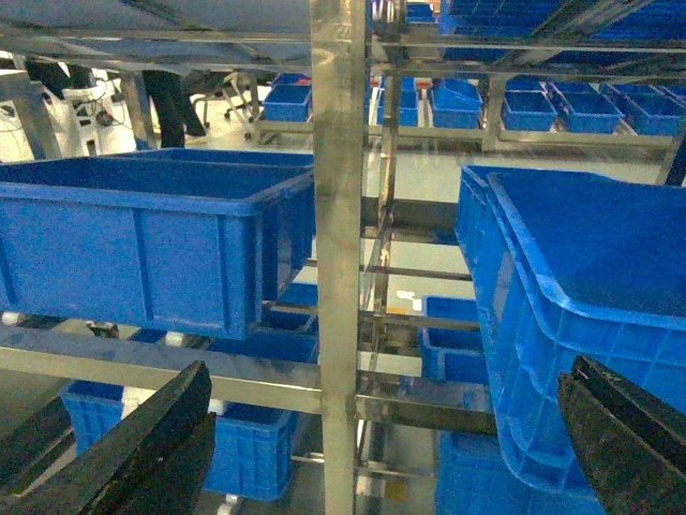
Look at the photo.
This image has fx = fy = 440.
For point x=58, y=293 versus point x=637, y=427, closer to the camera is point x=637, y=427.
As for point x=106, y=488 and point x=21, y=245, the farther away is point x=21, y=245.
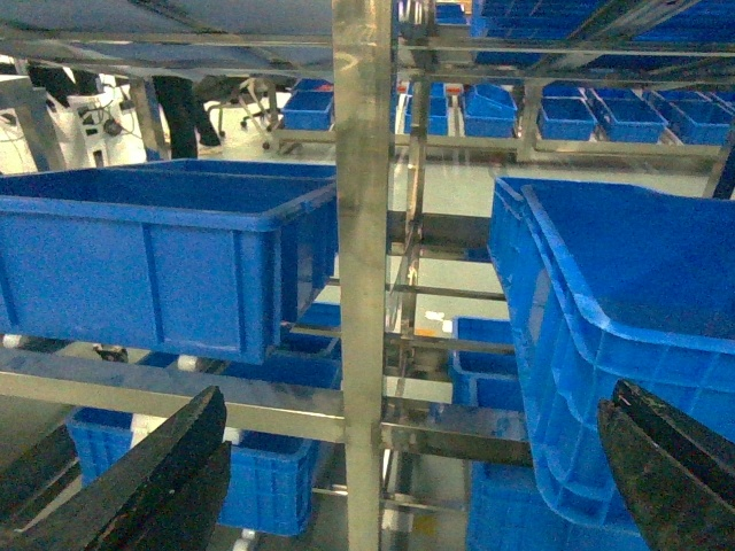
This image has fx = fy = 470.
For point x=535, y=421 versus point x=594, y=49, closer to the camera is point x=535, y=421.
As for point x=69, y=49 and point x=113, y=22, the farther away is point x=69, y=49.
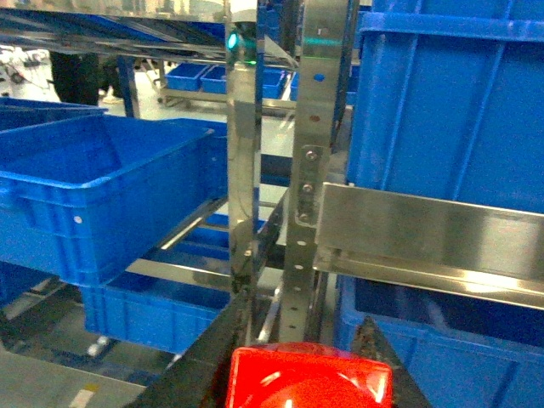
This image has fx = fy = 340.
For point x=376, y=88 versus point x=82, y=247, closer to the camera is point x=376, y=88.
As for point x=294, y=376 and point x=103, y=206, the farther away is point x=103, y=206.
